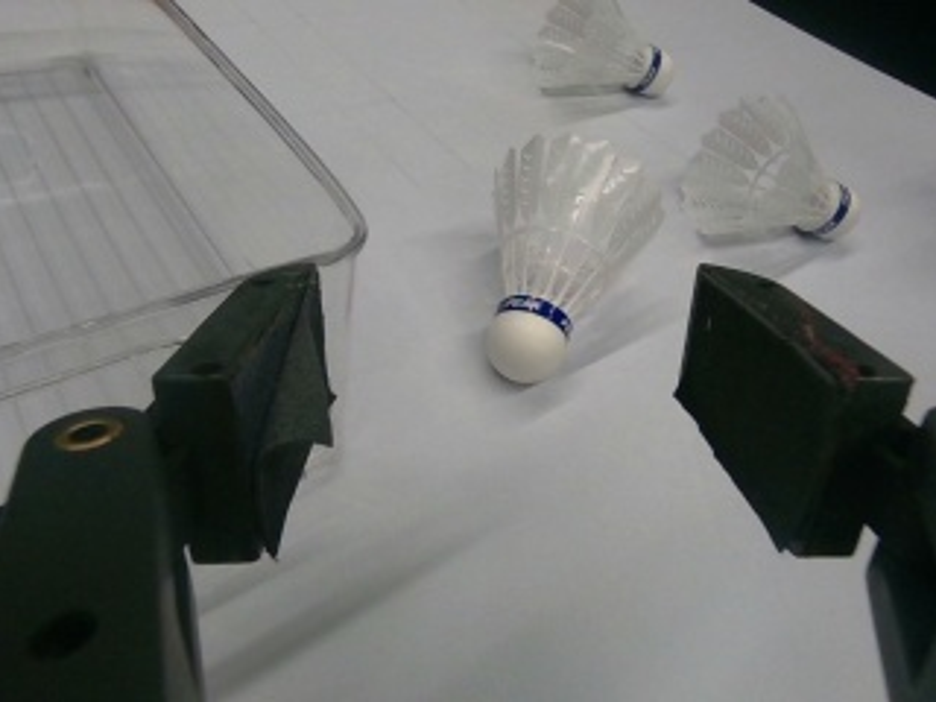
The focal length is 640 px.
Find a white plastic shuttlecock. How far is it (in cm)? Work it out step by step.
Position in the image: (580, 212)
Edge pixels: (498, 310), (613, 148)
Apparent span = √((613 − 498)² + (310 − 148)²) = 199 px
Real span ≈ 6.7 cm
Depth = focal length × real span / apparent span = 640 × 6.7 / 199 = 21.5 cm
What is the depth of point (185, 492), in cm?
7.5
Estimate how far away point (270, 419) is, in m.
0.09
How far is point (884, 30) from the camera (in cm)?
52.0
